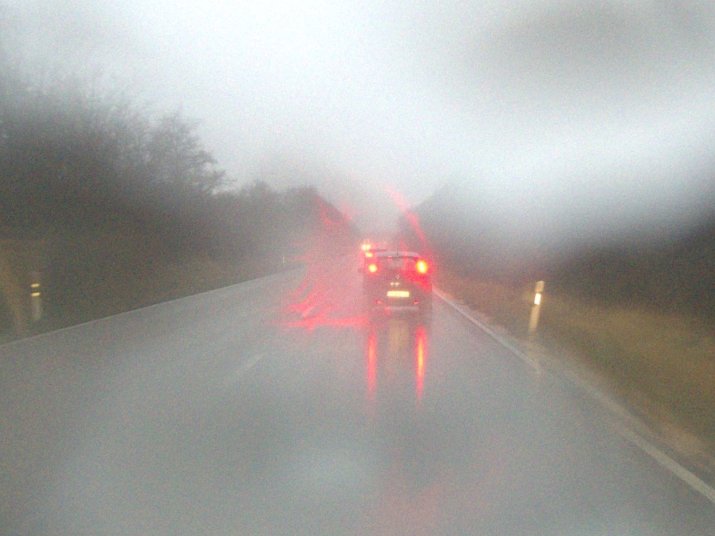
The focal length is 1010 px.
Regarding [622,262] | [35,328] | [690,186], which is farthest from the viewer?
[622,262]

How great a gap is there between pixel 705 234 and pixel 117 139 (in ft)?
79.0

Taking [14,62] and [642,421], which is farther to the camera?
[14,62]

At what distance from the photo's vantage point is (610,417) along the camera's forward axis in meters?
9.29

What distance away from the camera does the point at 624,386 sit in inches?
440

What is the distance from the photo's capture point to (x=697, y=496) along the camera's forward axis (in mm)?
6502

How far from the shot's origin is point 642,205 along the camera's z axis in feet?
94.6

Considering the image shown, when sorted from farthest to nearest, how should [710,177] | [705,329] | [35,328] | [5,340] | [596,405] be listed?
[710,177], [705,329], [35,328], [5,340], [596,405]

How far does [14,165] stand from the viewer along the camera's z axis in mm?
29463

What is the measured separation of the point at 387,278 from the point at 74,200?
46.4 ft

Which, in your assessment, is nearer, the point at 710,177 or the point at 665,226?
the point at 710,177

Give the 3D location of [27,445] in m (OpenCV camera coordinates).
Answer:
(-2.50, 1.28, 7.82)

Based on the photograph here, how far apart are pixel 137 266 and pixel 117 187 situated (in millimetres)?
4107

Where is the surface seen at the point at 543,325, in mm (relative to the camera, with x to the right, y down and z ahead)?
(3465, 1013, 18691)

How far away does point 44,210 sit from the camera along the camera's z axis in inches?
1254

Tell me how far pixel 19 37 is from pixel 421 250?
65.4ft

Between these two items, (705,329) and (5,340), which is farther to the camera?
(705,329)

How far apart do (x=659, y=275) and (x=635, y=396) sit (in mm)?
16883

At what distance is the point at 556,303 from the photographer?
18.7 m

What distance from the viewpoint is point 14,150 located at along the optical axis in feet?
94.7

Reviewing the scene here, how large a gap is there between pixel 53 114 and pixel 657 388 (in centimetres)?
2945

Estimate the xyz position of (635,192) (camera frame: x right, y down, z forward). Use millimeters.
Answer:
(8310, -2145, 29774)

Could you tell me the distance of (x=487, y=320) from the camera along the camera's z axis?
18889 millimetres
